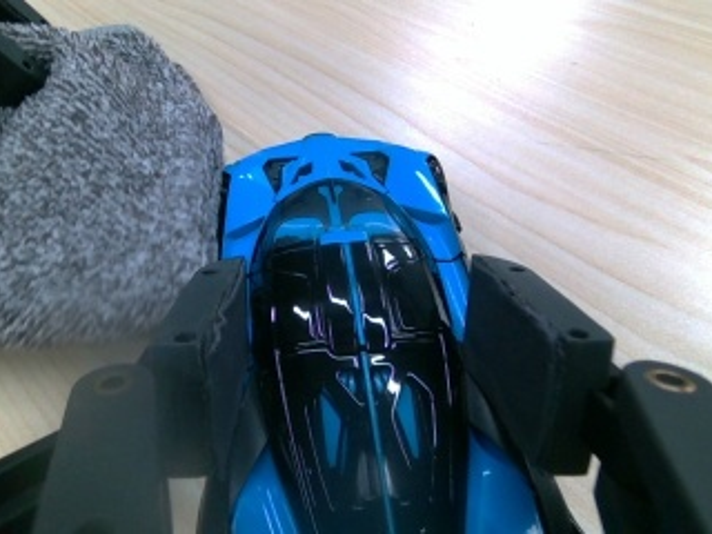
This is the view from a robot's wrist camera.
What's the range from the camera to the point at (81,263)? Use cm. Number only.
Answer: 11.3
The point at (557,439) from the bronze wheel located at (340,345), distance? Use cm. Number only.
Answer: not found
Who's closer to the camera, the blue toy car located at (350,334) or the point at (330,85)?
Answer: blue toy car located at (350,334)
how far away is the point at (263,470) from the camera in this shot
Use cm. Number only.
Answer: 7.5
